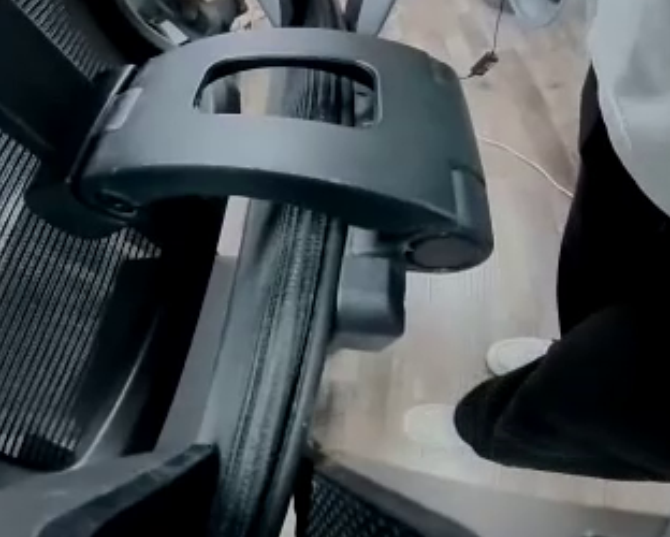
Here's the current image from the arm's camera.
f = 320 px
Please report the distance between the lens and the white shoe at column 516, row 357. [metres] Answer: 0.725
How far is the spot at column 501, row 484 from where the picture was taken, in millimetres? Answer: 646
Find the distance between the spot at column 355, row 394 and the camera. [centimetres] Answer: 84.4
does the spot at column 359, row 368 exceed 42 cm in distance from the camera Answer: yes
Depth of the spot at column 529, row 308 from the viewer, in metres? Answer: 0.822
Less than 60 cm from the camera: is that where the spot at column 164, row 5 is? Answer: no
